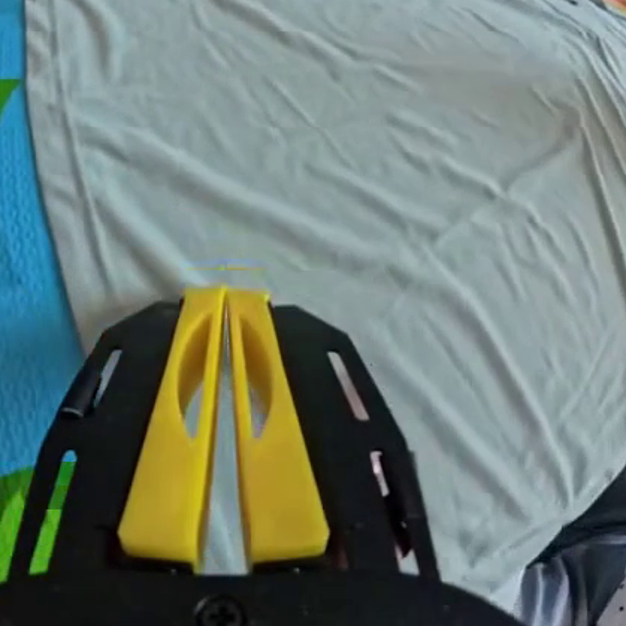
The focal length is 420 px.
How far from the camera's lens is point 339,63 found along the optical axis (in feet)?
1.150

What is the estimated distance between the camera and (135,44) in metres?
0.300

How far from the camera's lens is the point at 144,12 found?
0.315 m

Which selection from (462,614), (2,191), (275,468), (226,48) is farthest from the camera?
(226,48)

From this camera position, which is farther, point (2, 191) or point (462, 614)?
point (2, 191)

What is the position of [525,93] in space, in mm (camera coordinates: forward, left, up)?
(420, -253, 242)

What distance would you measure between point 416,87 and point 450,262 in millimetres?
181

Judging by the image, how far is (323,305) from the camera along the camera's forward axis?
11.00 inches

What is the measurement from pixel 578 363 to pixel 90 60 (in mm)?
491

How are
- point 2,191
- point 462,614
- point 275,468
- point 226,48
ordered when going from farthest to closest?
1. point 226,48
2. point 2,191
3. point 275,468
4. point 462,614

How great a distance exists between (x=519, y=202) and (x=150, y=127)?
1.055 feet

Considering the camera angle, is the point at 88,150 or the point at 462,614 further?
the point at 88,150

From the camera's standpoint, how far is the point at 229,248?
272mm

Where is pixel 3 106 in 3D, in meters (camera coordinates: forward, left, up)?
(0.249, 0.240, 0.164)

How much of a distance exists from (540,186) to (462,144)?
91mm

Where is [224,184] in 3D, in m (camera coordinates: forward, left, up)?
(0.283, 0.060, 0.090)

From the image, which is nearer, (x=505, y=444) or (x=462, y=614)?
(x=462, y=614)

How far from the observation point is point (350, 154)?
1.052 ft

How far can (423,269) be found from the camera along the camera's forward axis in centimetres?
30.8

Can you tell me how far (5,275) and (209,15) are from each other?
11.98 inches

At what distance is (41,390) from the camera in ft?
0.694

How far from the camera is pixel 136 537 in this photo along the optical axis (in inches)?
2.33

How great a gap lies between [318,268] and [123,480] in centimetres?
23.0
